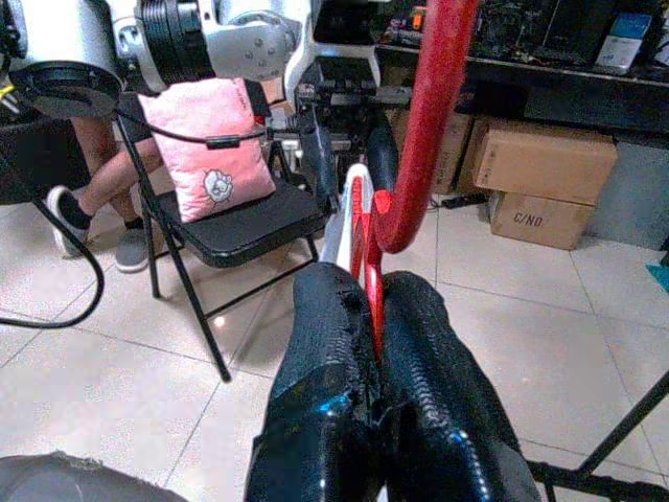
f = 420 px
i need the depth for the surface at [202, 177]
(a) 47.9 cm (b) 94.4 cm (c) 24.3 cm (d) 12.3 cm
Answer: (b) 94.4 cm
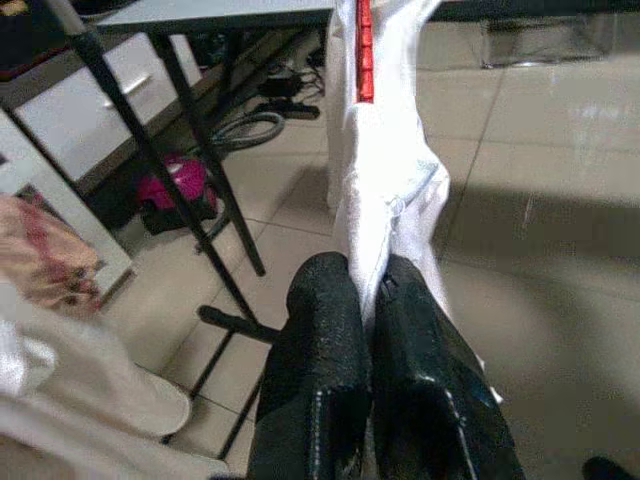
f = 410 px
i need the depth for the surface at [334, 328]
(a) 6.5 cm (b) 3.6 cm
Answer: (a) 6.5 cm
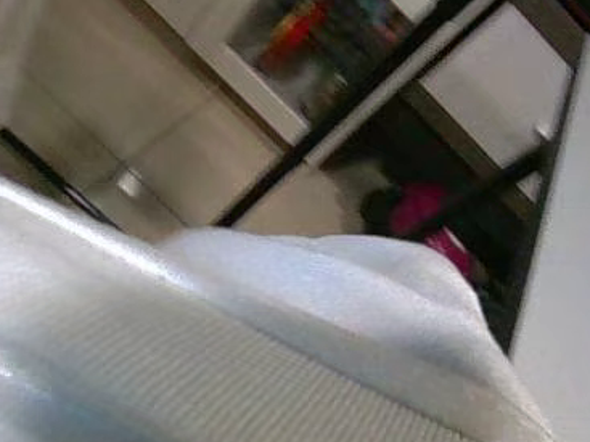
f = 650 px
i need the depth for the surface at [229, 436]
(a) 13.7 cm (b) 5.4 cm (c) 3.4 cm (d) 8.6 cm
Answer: (d) 8.6 cm
